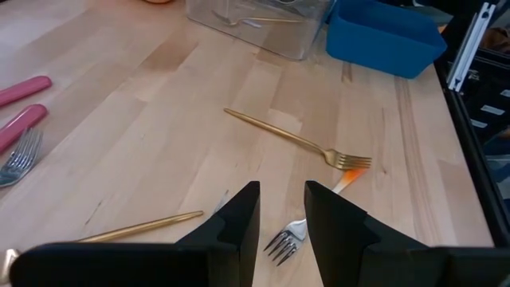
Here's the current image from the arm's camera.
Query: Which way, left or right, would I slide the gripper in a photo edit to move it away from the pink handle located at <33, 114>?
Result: Right
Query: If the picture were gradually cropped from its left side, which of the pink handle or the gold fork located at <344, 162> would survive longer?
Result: The gold fork
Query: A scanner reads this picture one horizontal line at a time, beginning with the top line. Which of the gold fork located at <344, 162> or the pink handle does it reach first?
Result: The pink handle
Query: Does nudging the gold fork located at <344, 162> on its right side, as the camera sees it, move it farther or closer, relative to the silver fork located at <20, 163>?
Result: Closer
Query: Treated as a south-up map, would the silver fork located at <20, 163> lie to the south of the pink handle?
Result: No
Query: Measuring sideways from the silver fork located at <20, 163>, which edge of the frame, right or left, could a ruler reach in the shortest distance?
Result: Left
